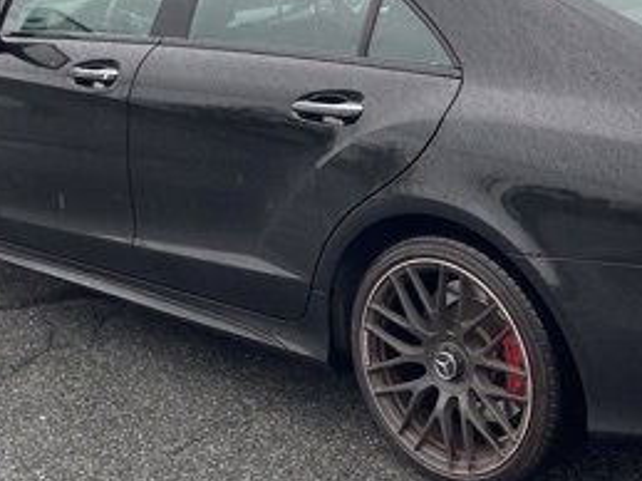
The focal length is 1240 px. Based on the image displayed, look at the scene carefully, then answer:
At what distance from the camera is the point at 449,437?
319cm

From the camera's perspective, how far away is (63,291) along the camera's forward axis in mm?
4956

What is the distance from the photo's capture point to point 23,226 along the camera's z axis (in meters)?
4.40

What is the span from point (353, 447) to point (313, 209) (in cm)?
70

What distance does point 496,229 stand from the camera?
288 cm

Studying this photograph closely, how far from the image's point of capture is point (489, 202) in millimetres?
2888

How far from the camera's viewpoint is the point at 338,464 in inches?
135

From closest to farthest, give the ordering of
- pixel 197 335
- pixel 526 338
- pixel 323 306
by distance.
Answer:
1. pixel 526 338
2. pixel 323 306
3. pixel 197 335

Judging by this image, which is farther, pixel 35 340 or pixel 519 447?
pixel 35 340

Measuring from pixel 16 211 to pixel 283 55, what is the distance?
4.52 ft

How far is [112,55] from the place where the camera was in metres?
3.98

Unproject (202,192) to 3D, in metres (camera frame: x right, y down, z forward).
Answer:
(-0.34, -0.14, 3.67)

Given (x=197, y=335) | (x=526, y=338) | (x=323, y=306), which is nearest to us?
(x=526, y=338)

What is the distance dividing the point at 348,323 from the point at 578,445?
73 cm

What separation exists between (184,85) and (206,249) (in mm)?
486

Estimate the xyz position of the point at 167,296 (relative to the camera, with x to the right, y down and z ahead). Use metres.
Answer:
(-0.47, 0.17, 3.92)

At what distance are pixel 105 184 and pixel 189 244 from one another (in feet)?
1.38

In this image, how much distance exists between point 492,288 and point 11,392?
182cm

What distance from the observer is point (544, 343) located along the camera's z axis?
2878 millimetres

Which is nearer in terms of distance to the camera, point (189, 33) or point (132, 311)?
point (189, 33)

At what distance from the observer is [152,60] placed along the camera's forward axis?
3.84 metres

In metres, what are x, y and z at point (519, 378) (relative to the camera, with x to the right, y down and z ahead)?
(0.48, 0.33, 2.99)

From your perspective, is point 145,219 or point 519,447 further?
point 145,219
